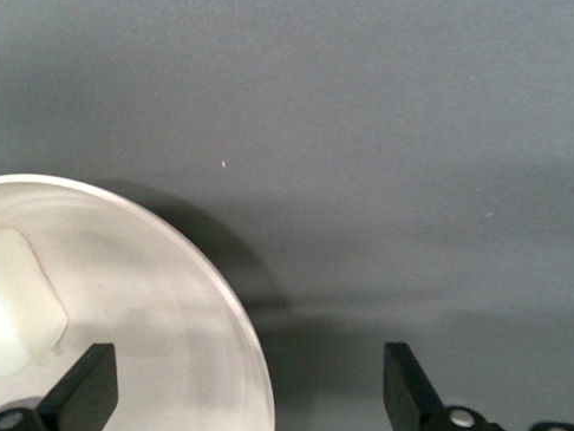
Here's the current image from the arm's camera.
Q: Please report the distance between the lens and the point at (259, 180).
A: 0.19 metres.
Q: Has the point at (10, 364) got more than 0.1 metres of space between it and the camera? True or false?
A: True.
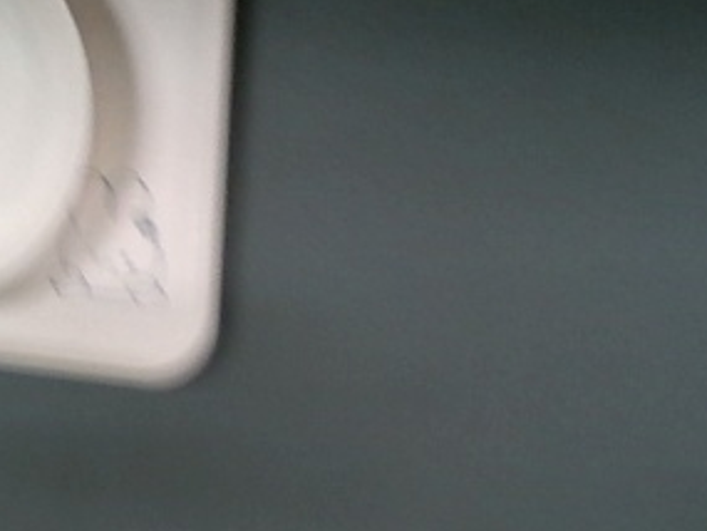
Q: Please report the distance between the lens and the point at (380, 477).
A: 0.48 metres.
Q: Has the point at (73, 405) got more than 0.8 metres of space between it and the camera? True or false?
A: False.
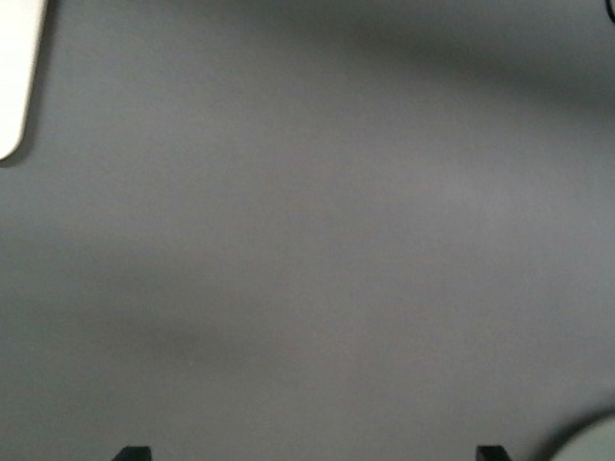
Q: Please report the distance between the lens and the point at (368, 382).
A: 0.53 metres.
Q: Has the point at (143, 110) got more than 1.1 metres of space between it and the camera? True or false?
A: False.
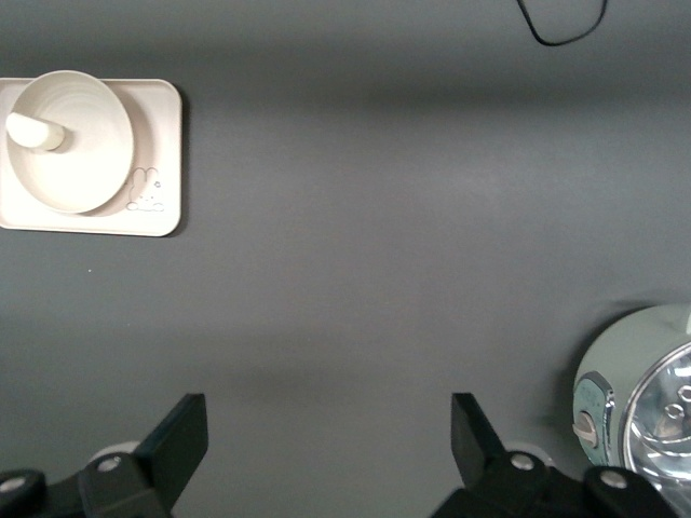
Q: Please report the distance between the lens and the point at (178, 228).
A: 0.61 metres.
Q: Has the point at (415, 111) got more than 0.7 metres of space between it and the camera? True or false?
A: False.
